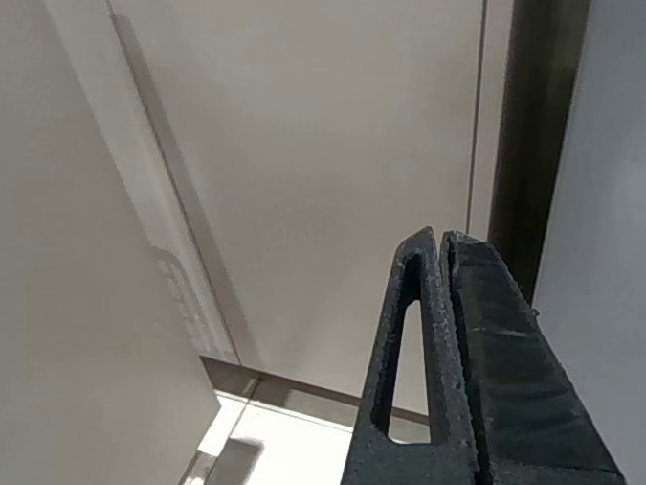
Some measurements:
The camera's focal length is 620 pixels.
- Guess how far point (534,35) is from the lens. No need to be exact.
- Approximately 403 millimetres
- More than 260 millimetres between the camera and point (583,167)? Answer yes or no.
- Yes
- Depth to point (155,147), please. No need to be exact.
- Approximately 637 millimetres
